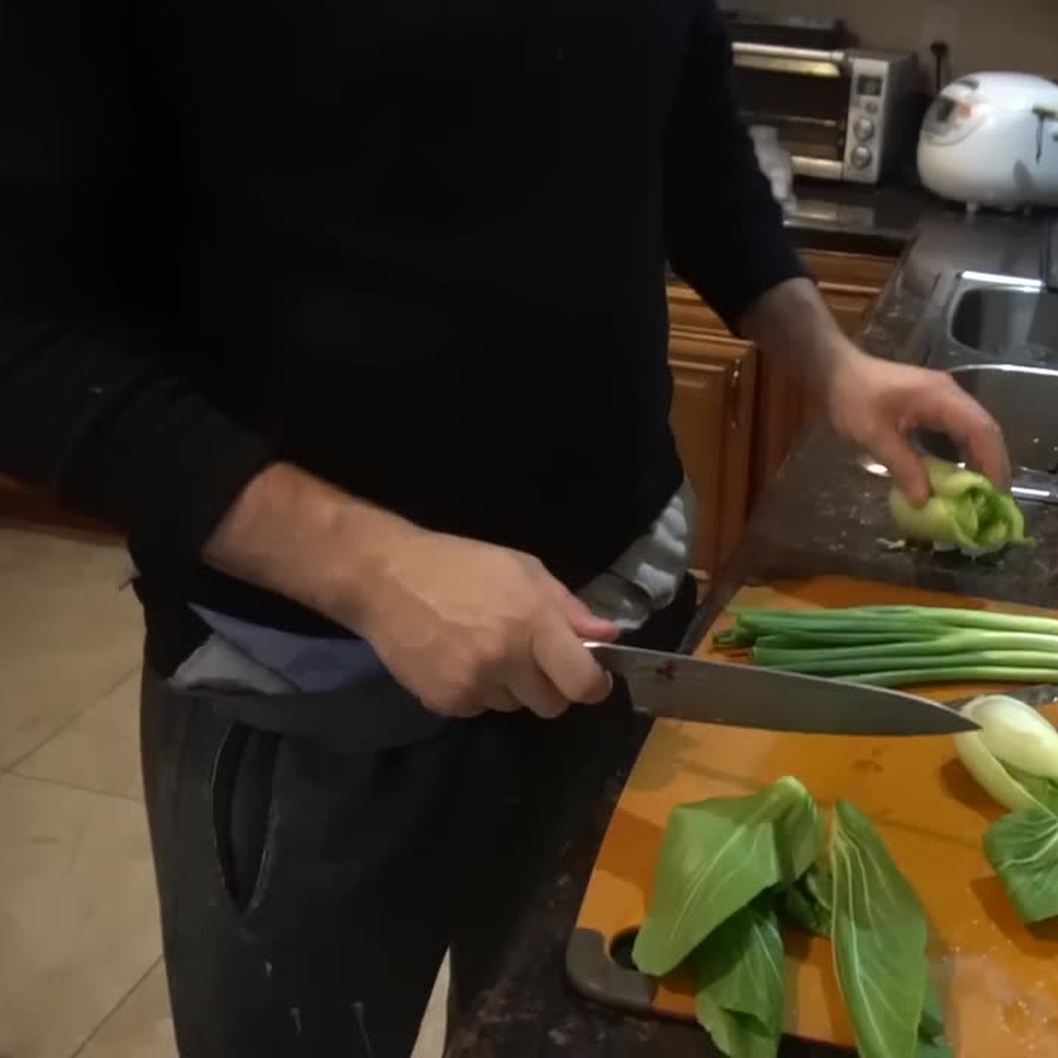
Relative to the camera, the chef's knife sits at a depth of 93.1 centimeters.
